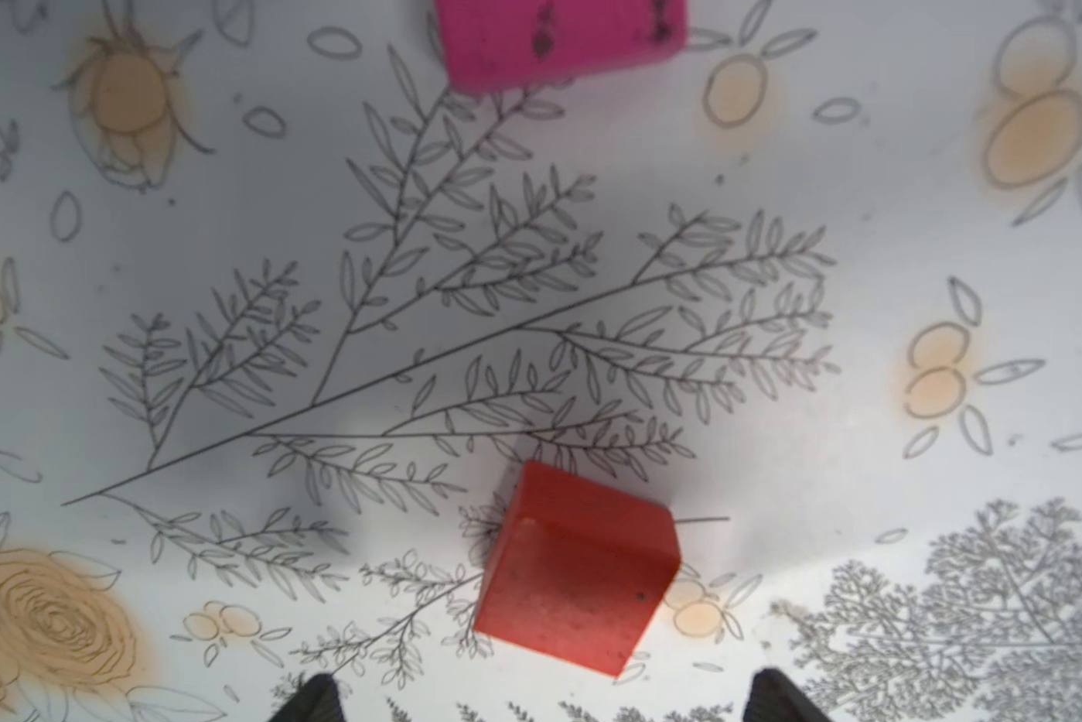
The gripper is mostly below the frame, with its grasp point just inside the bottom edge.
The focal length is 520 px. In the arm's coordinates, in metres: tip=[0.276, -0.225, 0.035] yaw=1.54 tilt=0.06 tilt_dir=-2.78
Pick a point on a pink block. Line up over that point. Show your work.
Pink block: pixel (548, 7)
Spot straight below the gripper: (539, 667)
Gap right in the image: about 0.002 m
Gap up in the image: about 0.099 m
Image right, in the arm's axes = (cos(yaw), sin(yaw)) = (cos(1.54), sin(1.54)) = (0.031, 1.000)
Image up, in the arm's axes = (-sin(yaw), cos(yaw)) = (-1.000, 0.031)
Move = gap right * image right + gap up * image up = 0.002 * (0.031, 1.000) + 0.099 * (-1.000, 0.031) = (-0.099, 0.005) m
New position = tip + move = (0.276, -0.225) + (-0.099, 0.005) = (0.177, -0.220) m
Length of the move = sqrt((-0.099)^2 + 0.005^2) = 0.099 m
Already lined up (within 0.02 m)? 0.099 >= 0.02, so no
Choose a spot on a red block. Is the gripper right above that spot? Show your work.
Red block: pixel (585, 559)
Spot straight below the gripper: (539, 667)
Gap right in the image: about 0.008 m
Gap up in the image: about 0.025 m
Image right, in the arm's axes = (cos(yaw), sin(yaw)) = (cos(1.54), sin(1.54)) = (0.031, 1.000)
Image up, in the arm's axes = (-sin(yaw), cos(yaw)) = (-1.000, 0.031)
Move = gap right * image right + gap up * image up = 0.008 * (0.031, 1.000) + 0.025 * (-1.000, 0.031) = (-0.025, 0.009) m
New position = tip + move = (0.276, -0.225) + (-0.025, 0.009) = (0.251, -0.216) m
Length of the move = sqrt((-0.025)^2 + 0.009^2) = 0.027 m
Lined up (within 0.02 m)? 0.027 >= 0.02, so no
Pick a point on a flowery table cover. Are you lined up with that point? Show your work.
Flowery table cover: pixel (852, 278)
Spot straight below the gripper: (539, 667)
Gap right in the image: about 0.050 m
Gap up in the image: about 0.068 m
Image right, in the arm's axes = (cos(yaw), sin(yaw)) = (cos(1.54), sin(1.54)) = (0.031, 1.000)
Image up, in the arm's axes = (-sin(yaw), cos(yaw)) = (-1.000, 0.031)
Move = gap right * image right + gap up * image up = 0.050 * (0.031, 1.000) + 0.068 * (-1.000, 0.031) = (-0.066, 0.052) m
New position = tip + move = (0.276, -0.225) + (-0.066, 0.052) = (0.210, -0.173) m
Length of the move = sqrt((-0.066)^2 + 0.052^2) = 0.084 m
Lined up (within 0.02 m)? 0.084 >= 0.02, so no
